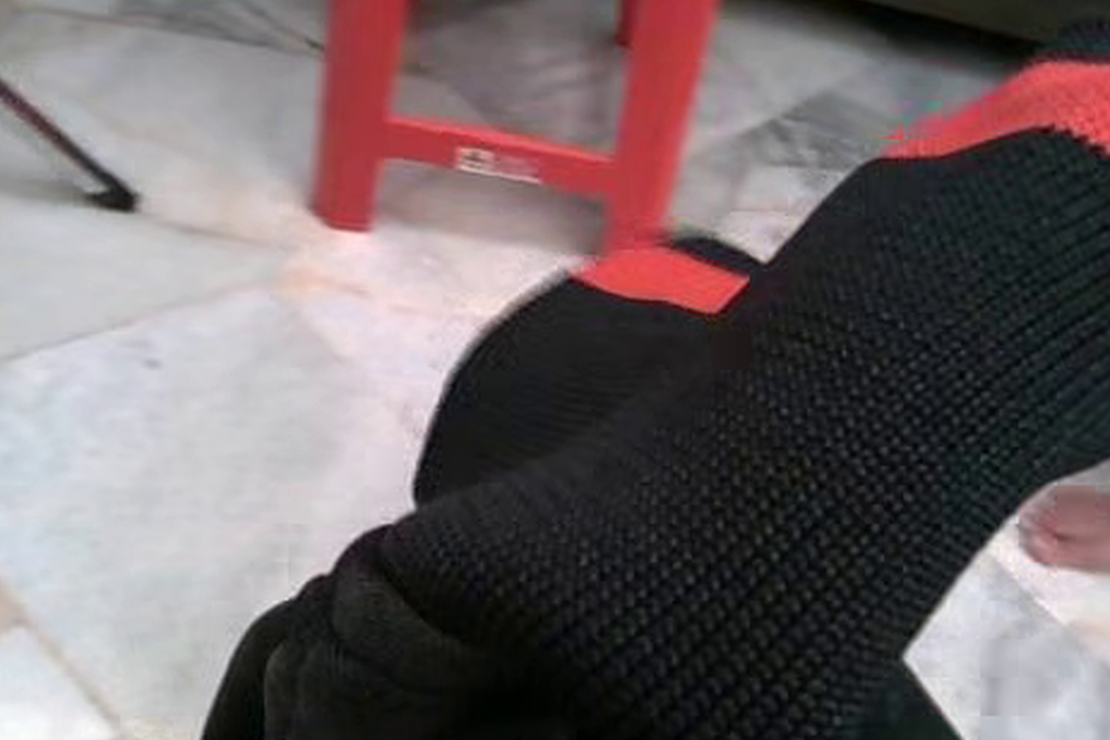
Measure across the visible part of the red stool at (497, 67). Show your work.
Physical size: about 28.6 cm
Opposite edges: (329, 57), (695, 79)
Size in pixels = sqrt((695 - 329)^2 + (79 - 57)^2) = 367 px
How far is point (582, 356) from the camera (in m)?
0.11
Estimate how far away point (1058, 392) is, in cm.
6.3
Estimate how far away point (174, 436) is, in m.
0.77
